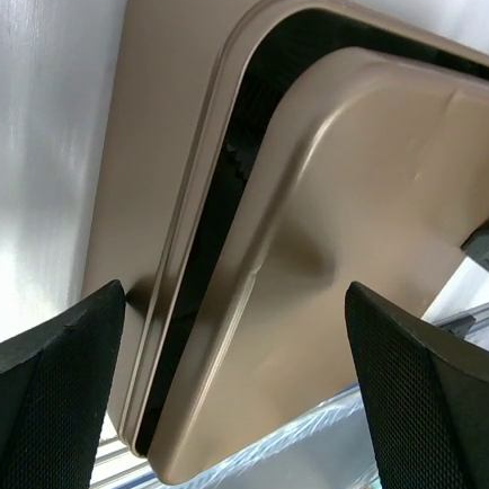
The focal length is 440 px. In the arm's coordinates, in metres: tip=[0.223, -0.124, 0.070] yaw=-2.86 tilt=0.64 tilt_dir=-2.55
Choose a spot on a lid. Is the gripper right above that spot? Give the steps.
Lid: at (379, 224)
Going straight down, the gripper lands at: (234, 292)
Offset right in the picture ≈ 0.045 m
Offset up in the picture ≈ 0.020 m
Picture right, in the arm's axes = (cos(yaw), sin(yaw)) = (cos(-2.86), sin(-2.86)) = (-0.961, -0.278)
Picture up, in the arm's axes = (-sin(yaw), cos(yaw)) = (0.278, -0.961)
Move = offset right * picture right + offset up * picture up = 0.045 * (-0.961, -0.278) + 0.020 * (0.278, -0.961) = (-0.038, -0.032) m
New position = tip + move = (0.223, -0.124) + (-0.038, -0.032) = (0.185, -0.156) m
Length of the move = sqrt((-0.038)^2 + (-0.032)^2) = 0.050 m
Lined up (within 0.02 m)? 0.050 >= 0.02, so no
